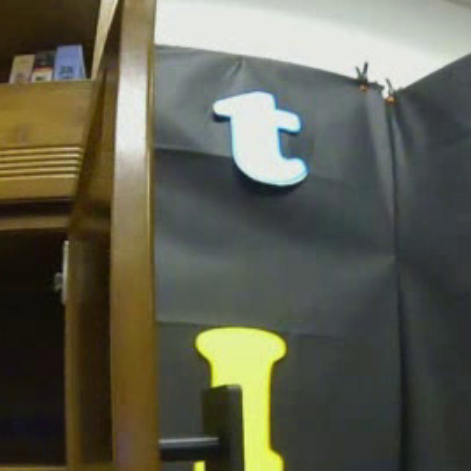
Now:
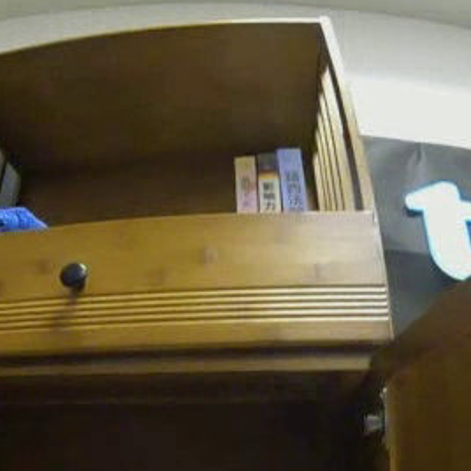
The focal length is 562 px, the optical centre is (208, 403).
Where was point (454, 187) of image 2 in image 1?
[270, 96]
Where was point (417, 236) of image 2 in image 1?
[220, 140]
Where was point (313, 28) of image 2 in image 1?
out of view
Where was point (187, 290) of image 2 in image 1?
out of view
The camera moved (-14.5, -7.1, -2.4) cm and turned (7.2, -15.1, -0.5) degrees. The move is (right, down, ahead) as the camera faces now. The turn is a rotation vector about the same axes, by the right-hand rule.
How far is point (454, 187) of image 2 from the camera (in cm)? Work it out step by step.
In image 1: (270, 96)
Lens distortion: too large to triangulate
Estimated depth ≈ 119.3 cm
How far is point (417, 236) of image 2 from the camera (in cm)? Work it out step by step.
In image 1: (220, 140)
Lens distortion: too large to triangulate
Estimated depth ≈ 115.8 cm
